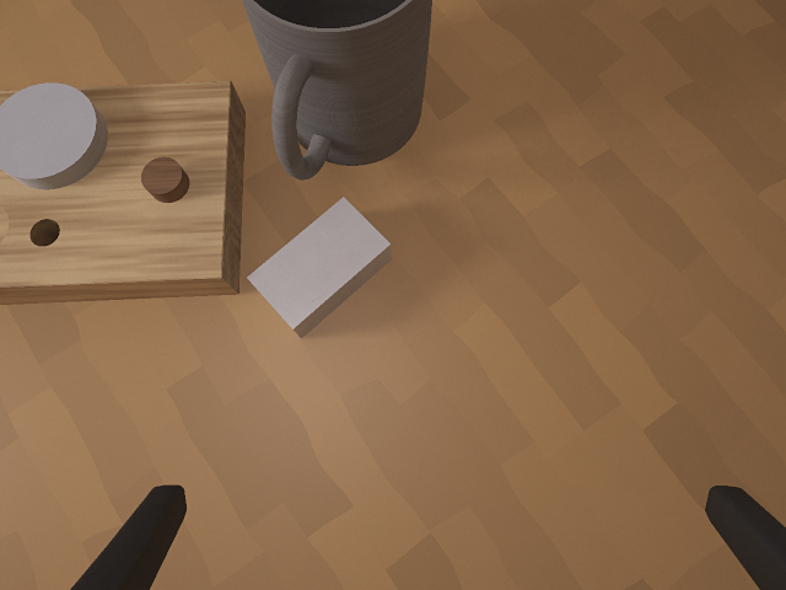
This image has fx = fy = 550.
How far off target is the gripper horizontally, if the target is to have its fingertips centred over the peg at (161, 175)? 176 mm
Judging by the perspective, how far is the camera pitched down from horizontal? 74 deg
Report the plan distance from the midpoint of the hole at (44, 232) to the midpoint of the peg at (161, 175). 61 mm
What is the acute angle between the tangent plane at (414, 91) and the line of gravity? 2 deg
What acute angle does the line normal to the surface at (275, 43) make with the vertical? 90 deg
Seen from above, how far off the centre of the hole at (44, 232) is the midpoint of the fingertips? 204 mm
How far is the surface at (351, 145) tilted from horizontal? 88 deg
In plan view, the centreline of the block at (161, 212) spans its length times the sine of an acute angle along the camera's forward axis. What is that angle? 2 deg
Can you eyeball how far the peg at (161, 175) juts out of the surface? 10 mm
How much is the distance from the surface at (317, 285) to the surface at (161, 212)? 82 mm
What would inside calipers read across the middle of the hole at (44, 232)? 14 mm
